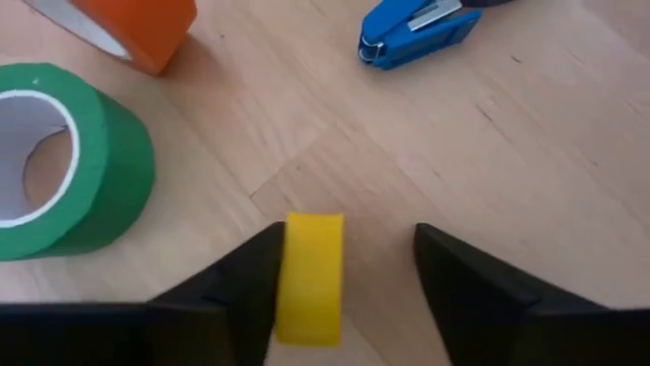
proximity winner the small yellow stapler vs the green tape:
small yellow stapler
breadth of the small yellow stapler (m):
0.017
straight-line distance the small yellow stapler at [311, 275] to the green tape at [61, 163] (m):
0.105
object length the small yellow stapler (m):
0.035
